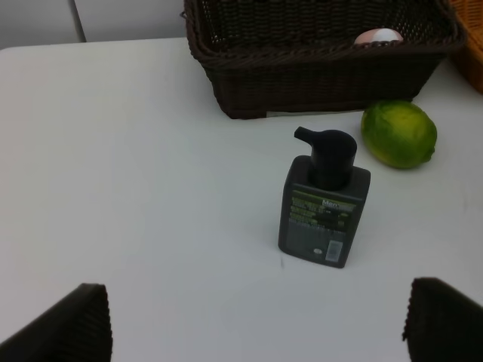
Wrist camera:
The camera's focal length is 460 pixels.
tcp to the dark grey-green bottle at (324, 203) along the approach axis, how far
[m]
0.216 metres

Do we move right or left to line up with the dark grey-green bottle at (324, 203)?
Right

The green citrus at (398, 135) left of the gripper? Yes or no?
No

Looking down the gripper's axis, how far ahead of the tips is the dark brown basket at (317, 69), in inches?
15.2 inches

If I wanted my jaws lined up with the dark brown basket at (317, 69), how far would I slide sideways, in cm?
7.4 centimetres right

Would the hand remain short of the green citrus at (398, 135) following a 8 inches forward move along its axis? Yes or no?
Yes

